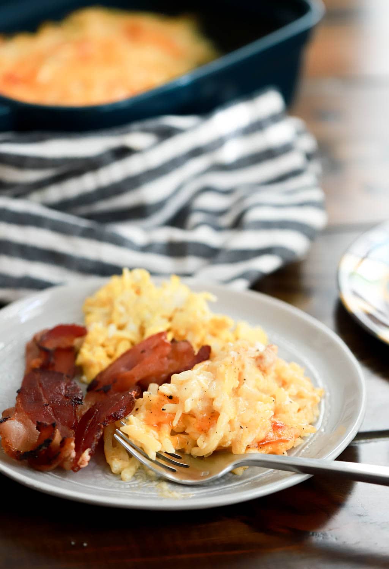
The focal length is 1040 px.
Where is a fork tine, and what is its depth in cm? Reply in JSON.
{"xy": [157, 453], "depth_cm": 57.1}
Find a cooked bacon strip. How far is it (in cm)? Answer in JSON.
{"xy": [149, 363], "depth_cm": 62.2}
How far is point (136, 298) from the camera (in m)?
0.69
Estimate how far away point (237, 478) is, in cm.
56.7
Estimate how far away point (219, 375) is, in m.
0.58
